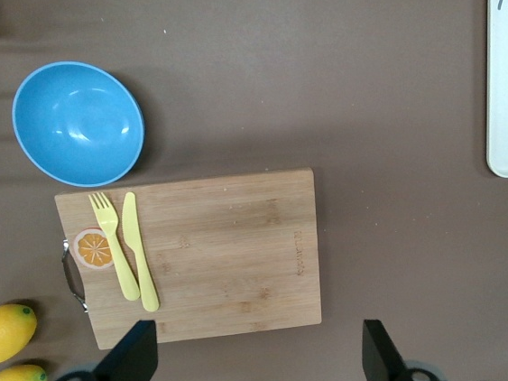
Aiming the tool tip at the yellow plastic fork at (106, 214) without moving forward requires 8 inches left and 1 inch up.
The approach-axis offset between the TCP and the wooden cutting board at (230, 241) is 12 inches.
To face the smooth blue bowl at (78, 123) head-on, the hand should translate 9 inches left and 5 inches up.
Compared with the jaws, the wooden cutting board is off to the left.
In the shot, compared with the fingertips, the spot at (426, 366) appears lower.
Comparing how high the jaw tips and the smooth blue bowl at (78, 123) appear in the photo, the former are lower.
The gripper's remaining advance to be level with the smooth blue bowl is 10 inches.
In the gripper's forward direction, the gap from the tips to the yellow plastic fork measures 11 inches.
